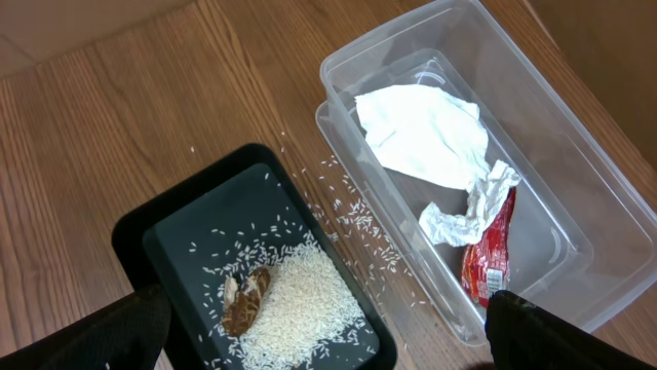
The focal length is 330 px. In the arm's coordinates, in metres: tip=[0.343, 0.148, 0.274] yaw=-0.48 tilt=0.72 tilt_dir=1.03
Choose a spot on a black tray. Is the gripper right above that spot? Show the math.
Black tray: at (227, 198)
Spot straight below the gripper: (314, 283)
Offset right in the image ~ -0.102 m
Offset up in the image ~ 0.092 m
Image right, in the arm's axes = (cos(yaw), sin(yaw)) = (cos(-0.48), sin(-0.48)) = (0.887, -0.462)
Image up, in the arm's axes = (-sin(yaw), cos(yaw)) = (0.462, 0.887)
Move = offset right * image right + offset up * image up = -0.102 * (0.887, -0.462) + 0.092 * (0.462, 0.887) = (-0.048, 0.129) m
Goal = tip + move = (0.343, 0.148) + (-0.048, 0.129) = (0.295, 0.277) m
Distance to move = sqrt((-0.048)**2 + 0.129**2) = 0.138 m
Lined up (within 0.02 m)? 0.138 >= 0.02, so no
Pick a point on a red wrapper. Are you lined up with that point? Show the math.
Red wrapper: at (485, 271)
Spot straight below the gripper: (314, 283)
Offset right in the image ~ 0.184 m
Offset up in the image ~ 0.013 m
Image right, in the arm's axes = (cos(yaw), sin(yaw)) = (cos(-0.48), sin(-0.48)) = (0.887, -0.462)
Image up, in the arm's axes = (-sin(yaw), cos(yaw)) = (0.462, 0.887)
Move = offset right * image right + offset up * image up = 0.184 * (0.887, -0.462) + 0.013 * (0.462, 0.887) = (0.169, -0.073) m
Goal = tip + move = (0.343, 0.148) + (0.169, -0.073) = (0.512, 0.075) m
Distance to move = sqrt(0.169**2 + (-0.073)**2) = 0.184 m
Lined up (within 0.02 m)? 0.184 >= 0.02, so no
